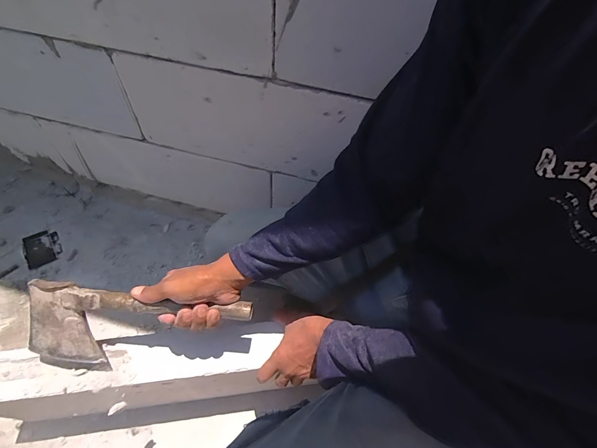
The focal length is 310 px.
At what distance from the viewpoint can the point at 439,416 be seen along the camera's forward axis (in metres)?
0.269

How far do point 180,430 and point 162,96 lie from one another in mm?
637

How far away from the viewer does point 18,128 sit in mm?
772

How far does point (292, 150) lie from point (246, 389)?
0.491 meters

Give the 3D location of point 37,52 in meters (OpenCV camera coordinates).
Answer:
(-0.496, -0.326, 0.586)

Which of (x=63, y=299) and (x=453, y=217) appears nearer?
(x=453, y=217)

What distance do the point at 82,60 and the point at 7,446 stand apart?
719 mm

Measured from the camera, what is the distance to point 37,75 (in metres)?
0.630

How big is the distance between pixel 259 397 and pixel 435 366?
0.454 metres

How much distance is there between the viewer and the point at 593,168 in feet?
0.574

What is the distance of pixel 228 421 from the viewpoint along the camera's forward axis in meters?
0.601

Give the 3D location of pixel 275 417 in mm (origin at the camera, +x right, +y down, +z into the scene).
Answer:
(-23, 188, 300)

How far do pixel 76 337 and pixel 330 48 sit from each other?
55.8cm

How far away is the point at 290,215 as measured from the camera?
39.7 cm

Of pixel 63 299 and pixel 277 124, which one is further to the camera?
pixel 277 124

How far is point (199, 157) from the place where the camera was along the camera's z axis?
2.249ft

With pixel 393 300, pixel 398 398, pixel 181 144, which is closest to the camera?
pixel 398 398

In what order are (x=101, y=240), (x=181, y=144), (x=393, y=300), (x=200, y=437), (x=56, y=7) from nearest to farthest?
(x=393, y=300) < (x=56, y=7) < (x=200, y=437) < (x=181, y=144) < (x=101, y=240)

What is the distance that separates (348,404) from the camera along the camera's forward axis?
0.311 m

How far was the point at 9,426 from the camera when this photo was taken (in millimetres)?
575

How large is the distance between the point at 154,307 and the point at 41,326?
0.175 metres

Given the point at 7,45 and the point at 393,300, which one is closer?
the point at 393,300

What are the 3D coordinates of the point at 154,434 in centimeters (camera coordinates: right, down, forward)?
(-27.0, 39.5, 58.1)
